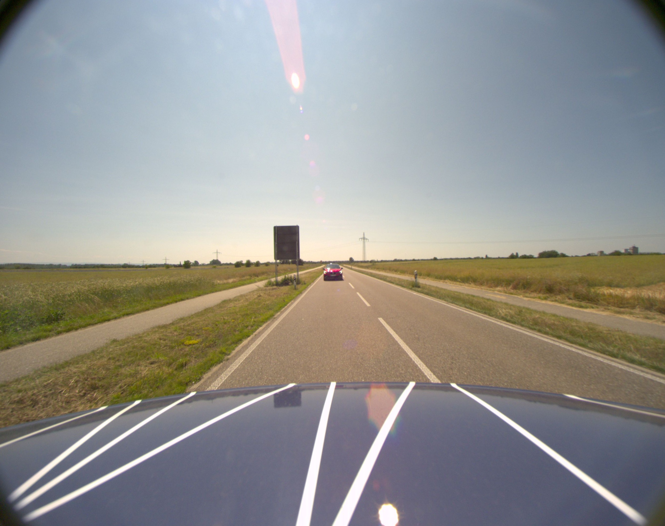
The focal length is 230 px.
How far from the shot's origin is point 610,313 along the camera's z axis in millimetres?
8664

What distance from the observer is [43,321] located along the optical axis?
7.78 meters

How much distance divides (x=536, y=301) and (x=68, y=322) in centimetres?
1986

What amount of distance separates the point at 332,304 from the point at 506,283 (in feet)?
44.1

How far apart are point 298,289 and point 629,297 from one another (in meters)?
14.9

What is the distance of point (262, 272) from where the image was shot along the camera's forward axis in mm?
35647

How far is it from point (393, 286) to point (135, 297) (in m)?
15.1

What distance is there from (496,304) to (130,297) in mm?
17823

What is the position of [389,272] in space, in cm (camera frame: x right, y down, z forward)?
(1020, 125, 4249)

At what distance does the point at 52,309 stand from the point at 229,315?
6.47 meters

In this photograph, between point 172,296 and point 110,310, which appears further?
point 172,296

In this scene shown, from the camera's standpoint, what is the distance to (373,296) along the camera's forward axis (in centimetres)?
1161

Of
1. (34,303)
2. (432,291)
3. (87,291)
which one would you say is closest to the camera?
(34,303)

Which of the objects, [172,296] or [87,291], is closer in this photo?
[87,291]

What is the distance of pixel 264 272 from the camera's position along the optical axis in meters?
36.7

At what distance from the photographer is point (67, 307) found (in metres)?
9.14

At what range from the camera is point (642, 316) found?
8.30 m

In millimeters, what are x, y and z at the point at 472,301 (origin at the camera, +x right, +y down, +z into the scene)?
(6021, 1555, 10115)

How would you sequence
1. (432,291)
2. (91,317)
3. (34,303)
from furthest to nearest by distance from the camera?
(432,291), (91,317), (34,303)

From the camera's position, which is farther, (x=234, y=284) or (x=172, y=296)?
(x=234, y=284)

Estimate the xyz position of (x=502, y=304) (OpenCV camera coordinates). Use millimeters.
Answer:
(8003, 1827, 11090)

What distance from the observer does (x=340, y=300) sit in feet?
34.7

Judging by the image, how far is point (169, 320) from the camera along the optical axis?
8.73 m
